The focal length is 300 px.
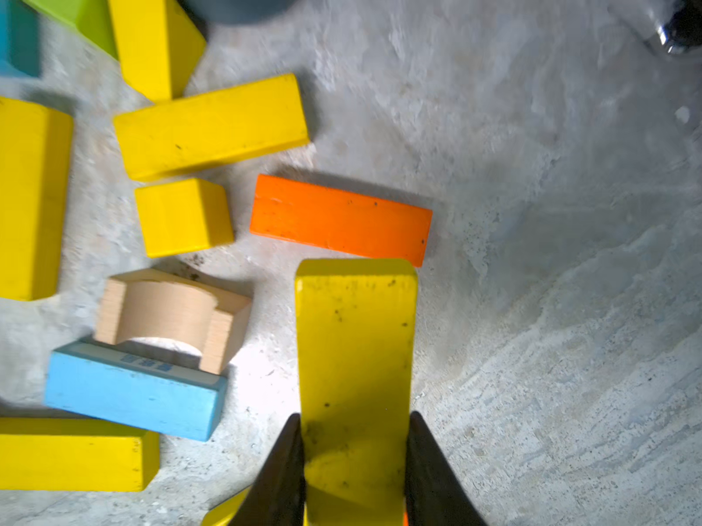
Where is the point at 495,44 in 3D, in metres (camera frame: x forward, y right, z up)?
(0.157, 0.076, 0.108)

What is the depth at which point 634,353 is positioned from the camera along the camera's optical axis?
0.588ft

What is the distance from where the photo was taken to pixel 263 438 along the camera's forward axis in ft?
0.566

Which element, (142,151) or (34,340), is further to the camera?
(34,340)

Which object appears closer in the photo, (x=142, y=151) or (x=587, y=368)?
(x=142, y=151)

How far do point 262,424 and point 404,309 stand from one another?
0.141m

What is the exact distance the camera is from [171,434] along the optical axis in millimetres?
170

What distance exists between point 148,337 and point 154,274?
30mm

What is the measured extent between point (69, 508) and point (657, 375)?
0.358 metres

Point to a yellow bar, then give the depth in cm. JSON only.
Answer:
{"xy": [354, 347], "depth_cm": 7.4}

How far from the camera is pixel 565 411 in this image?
0.180m

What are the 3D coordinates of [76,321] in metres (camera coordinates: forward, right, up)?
(0.161, -0.152, -0.030)

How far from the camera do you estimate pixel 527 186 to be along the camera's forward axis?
0.543 feet

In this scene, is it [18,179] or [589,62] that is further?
[589,62]

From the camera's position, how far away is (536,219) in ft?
0.550

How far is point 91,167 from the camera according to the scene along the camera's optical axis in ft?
0.505

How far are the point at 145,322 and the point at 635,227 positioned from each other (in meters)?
0.271

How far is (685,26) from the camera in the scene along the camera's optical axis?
15.0 centimetres
